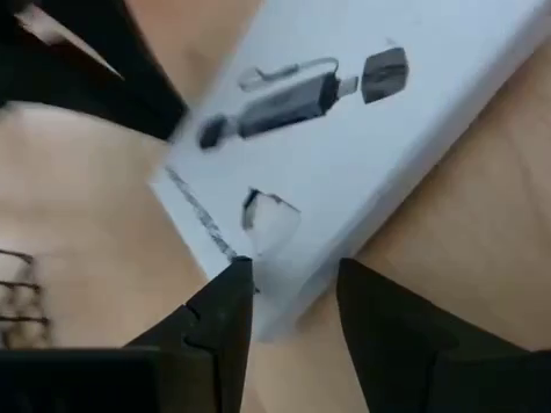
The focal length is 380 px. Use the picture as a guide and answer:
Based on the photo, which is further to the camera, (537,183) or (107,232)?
(107,232)

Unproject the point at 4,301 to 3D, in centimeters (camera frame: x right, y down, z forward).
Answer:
(-19.3, 6.7, 25.5)

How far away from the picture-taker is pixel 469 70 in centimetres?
8.7

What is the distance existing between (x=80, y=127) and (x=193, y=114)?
124 millimetres

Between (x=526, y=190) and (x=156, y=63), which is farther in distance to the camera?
(x=156, y=63)

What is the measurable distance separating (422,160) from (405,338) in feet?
0.155

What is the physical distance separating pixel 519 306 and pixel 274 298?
6.2 cm

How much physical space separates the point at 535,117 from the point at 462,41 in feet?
0.095

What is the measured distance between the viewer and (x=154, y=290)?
16.9 centimetres

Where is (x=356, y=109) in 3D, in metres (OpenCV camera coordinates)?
(0.022, -0.026, 0.102)

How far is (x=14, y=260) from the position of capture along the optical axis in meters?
0.256

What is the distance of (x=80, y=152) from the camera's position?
22.4cm

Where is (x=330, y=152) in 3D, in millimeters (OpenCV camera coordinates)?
(15, -15, 105)

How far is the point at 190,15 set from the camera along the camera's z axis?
0.181 metres

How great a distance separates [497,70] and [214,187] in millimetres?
87

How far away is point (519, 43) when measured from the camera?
0.281 feet

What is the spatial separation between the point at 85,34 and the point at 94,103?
0.024m

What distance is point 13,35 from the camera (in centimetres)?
11.1

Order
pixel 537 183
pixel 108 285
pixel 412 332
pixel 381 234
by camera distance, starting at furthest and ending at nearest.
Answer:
pixel 108 285 → pixel 381 234 → pixel 537 183 → pixel 412 332

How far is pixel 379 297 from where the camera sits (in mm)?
79

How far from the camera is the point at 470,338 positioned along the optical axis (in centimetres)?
6.2

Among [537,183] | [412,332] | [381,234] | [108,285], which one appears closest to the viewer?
[412,332]

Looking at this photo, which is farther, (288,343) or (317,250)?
(288,343)
